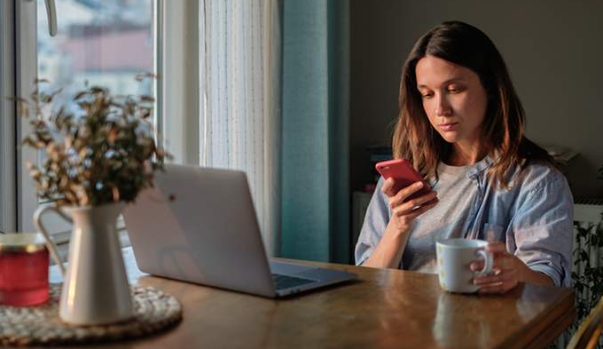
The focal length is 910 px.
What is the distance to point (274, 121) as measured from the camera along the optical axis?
2.61 m

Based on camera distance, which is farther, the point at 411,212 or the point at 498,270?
the point at 411,212

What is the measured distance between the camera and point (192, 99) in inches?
101

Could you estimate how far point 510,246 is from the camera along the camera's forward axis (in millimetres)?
1829

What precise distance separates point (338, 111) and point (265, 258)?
172cm

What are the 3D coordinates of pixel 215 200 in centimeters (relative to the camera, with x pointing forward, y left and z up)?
(128, 12, -4)

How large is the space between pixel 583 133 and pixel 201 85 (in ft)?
4.04

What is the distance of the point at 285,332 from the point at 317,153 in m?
1.65

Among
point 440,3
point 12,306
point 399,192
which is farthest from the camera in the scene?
point 440,3

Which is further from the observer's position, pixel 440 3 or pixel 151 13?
pixel 440 3

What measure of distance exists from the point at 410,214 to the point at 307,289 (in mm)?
413

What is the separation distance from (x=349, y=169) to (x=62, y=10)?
4.40 feet

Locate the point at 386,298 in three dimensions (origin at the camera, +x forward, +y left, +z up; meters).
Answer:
(1.35, -0.13, -0.19)

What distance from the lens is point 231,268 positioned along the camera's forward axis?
1.34 m

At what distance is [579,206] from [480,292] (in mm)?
1395

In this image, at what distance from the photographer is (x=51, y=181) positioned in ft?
3.72

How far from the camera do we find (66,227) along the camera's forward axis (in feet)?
7.10

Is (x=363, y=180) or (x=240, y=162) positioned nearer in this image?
(x=240, y=162)

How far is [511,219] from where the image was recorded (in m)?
1.85

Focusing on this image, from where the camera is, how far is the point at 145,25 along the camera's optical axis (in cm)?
246

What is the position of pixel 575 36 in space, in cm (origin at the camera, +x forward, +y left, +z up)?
(286, -87, 43)

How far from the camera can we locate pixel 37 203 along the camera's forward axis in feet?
6.72

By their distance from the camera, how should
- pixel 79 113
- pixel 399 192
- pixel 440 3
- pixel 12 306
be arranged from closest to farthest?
1. pixel 12 306
2. pixel 399 192
3. pixel 79 113
4. pixel 440 3
